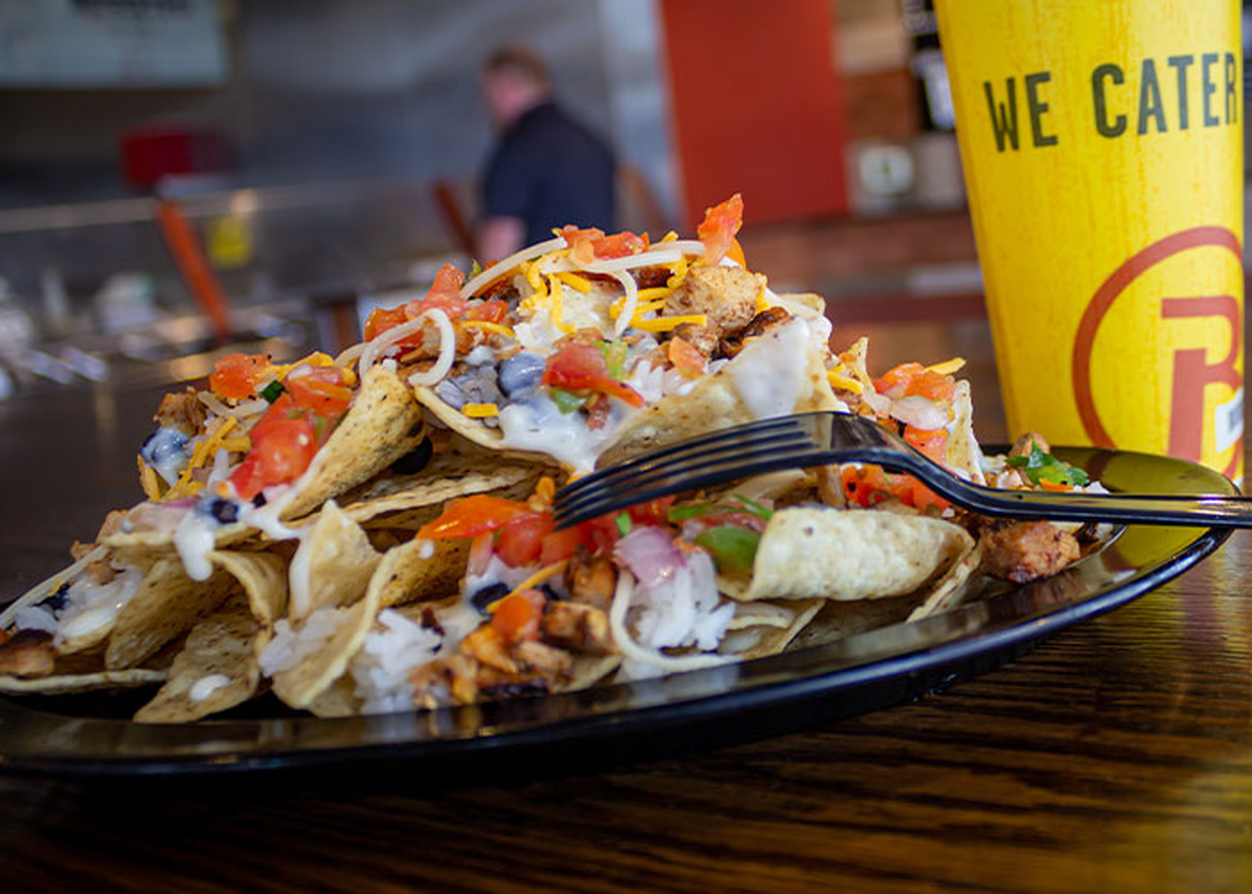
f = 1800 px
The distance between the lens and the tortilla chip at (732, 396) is 423 millimetres.
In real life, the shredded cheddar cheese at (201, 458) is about 26 millimetres long.
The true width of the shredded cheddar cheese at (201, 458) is 4 millimetres.
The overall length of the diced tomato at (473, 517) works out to 26 millimetres.
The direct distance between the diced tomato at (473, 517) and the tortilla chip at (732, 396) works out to 67 millimetres.
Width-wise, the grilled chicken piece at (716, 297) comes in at 16 millimetres.
